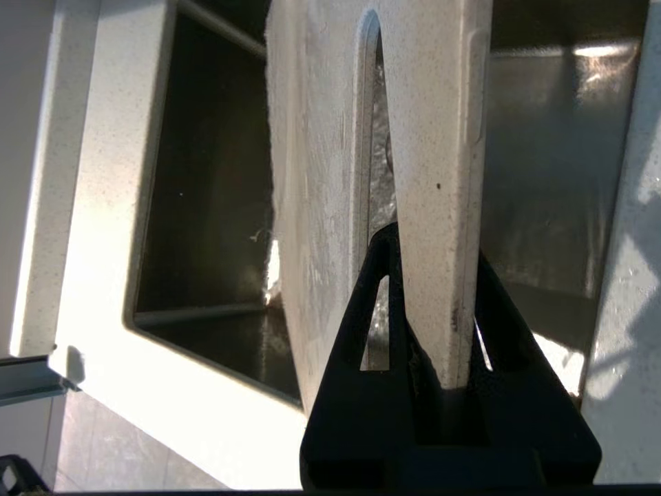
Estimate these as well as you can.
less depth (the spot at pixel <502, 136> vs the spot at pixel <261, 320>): the spot at pixel <502, 136>
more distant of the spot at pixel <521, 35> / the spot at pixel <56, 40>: the spot at pixel <56, 40>
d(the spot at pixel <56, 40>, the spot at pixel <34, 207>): 22.5 cm
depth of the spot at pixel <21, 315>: 63.9 cm
